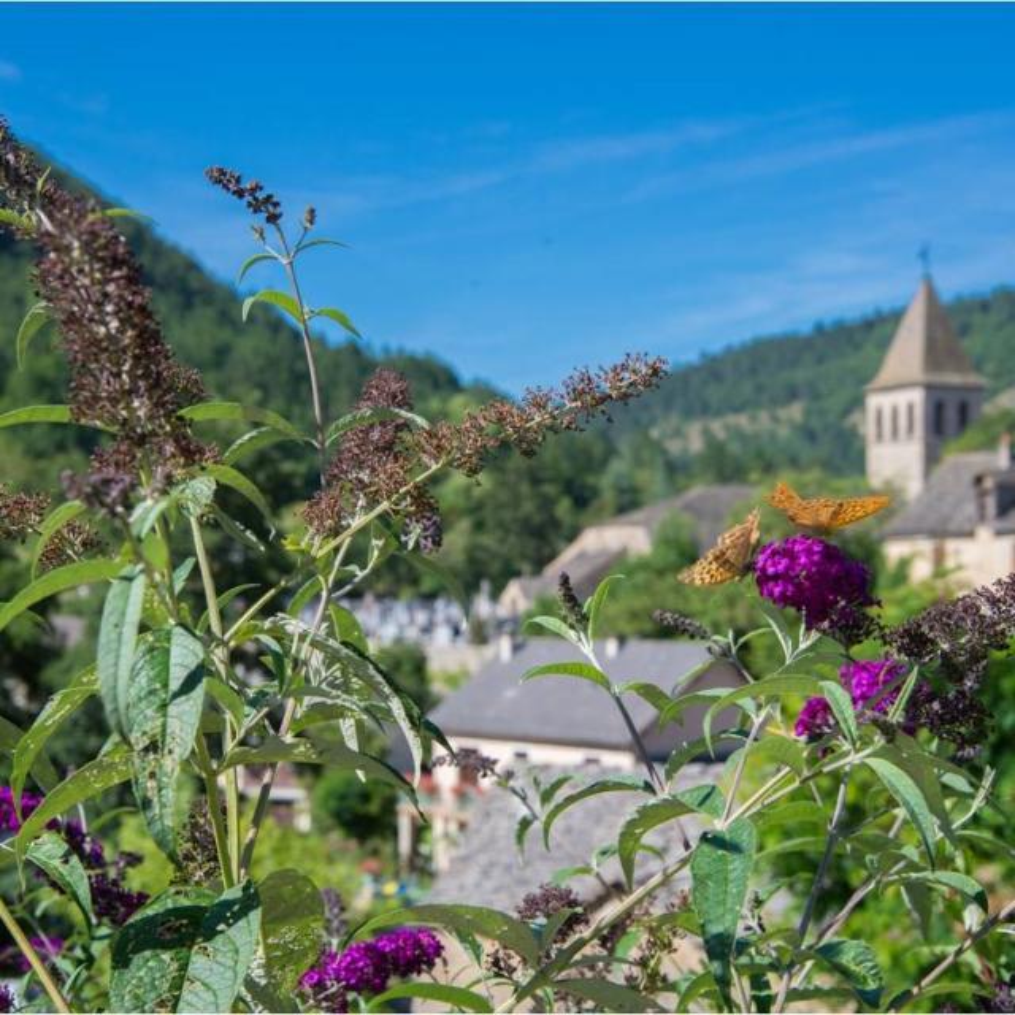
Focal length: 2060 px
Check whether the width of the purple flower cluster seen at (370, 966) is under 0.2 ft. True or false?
true
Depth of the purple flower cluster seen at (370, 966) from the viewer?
Looks like 5.0 ft.
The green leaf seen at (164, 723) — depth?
The green leaf seen at (164, 723) sits about 4.7 ft away.
